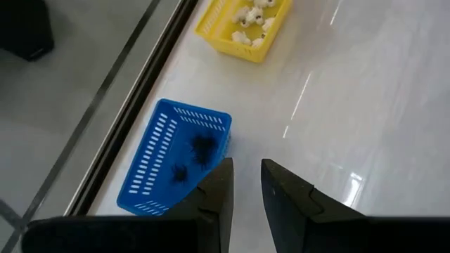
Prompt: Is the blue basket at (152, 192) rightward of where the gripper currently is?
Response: no

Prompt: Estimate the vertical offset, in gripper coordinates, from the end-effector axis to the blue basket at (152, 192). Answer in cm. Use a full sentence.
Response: For the arm to point straight at the blue basket at (152, 192), its up/down shift in the tool frame is 14.8 centimeters down.

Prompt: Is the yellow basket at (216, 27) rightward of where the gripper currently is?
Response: no

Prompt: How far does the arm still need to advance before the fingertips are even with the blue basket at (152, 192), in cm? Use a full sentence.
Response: Along the tool axis, the blue basket at (152, 192) sits beyond the tool tip by 18.7 centimeters.

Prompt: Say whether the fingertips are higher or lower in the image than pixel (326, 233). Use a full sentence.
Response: The fingertips are higher in the image.

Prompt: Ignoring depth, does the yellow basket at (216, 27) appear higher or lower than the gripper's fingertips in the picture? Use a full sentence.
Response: The yellow basket at (216, 27) is higher in the picture.

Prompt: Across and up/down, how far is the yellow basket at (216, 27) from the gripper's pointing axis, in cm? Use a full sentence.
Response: To line the gripper up with the yellow basket at (216, 27) in its own frame, it should move 2.9 centimeters to the left and 8.4 centimeters up.

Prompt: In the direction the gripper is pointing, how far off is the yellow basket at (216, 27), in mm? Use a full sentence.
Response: The approach depth from the fingertips to the yellow basket at (216, 27) is about 311 millimeters.

